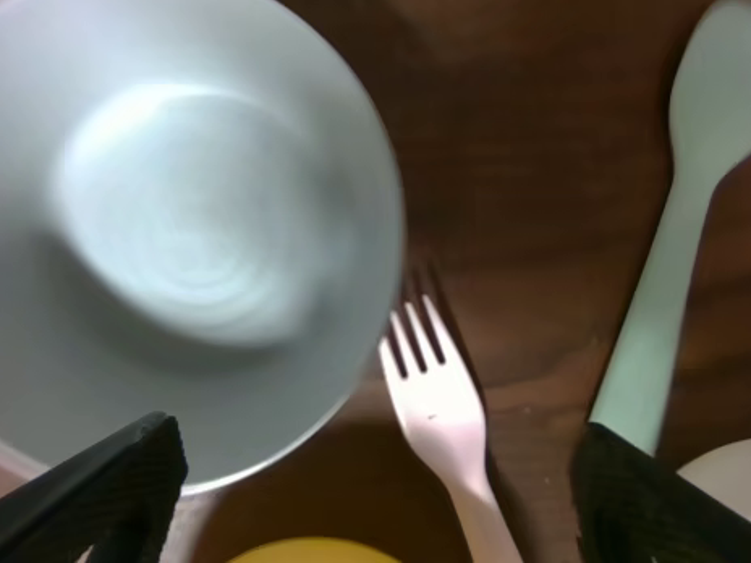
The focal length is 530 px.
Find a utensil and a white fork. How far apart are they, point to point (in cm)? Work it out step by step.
Utensil: at (729, 91), depth ≈ 16.1 cm
White fork: at (437, 408), depth ≈ 16.4 cm
Difference in the image plane ≈ 13.4 cm
Depth difference = 16.4 − 16.1 = 0.3 cm
Straight-line distance = √(difference in the image plane² + depth difference²) = √(13.4² + 0.3²) = 13.4 cm
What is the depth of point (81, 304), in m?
0.158
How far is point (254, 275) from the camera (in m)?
0.161
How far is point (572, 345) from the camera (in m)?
0.165
